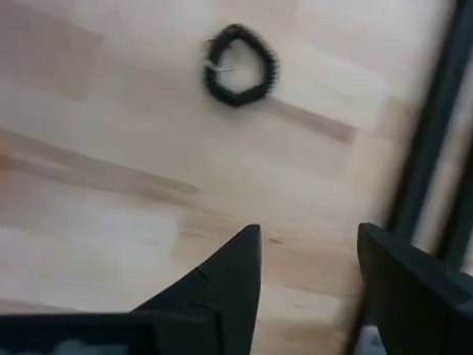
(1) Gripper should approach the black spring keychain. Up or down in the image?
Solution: up
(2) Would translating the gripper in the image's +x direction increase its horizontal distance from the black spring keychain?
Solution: Yes.
